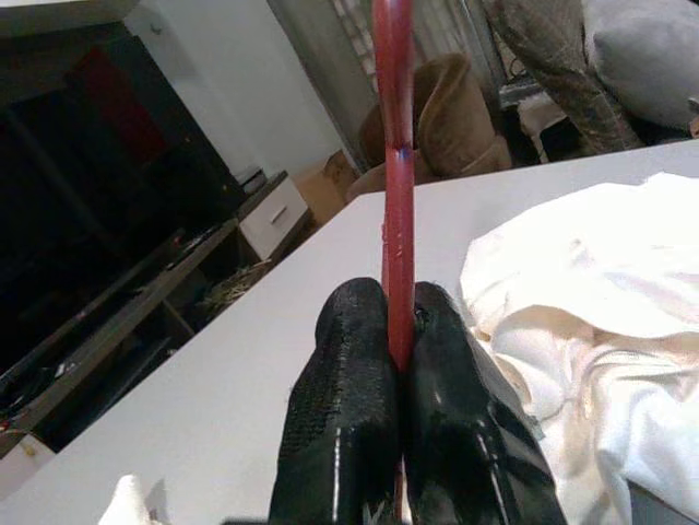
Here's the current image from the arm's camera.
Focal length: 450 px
Give the depth of pixel (160, 480) relative to the camera.
Answer:
37.1 cm
Give the depth of pixel (383, 393) relative to the camera.
Answer:
6.3 cm
Give the depth of pixel (149, 492) relative to the camera.
Answer:
36.5 cm
Give the depth of pixel (567, 465) relative to the camera.
Answer:
18.6 cm
Give the depth of pixel (622, 483) relative to the camera.
Answer:
17.1 cm
Give the depth of pixel (273, 505) relative to the camera.
Answer:
5.8 cm
In this image, is pixel (547, 479) over 3 cm away from the camera?
Answer:
Yes
Not the pixel distance, the real one: how far is pixel (547, 479) from pixel (383, 393)?
Answer:
2.5 cm
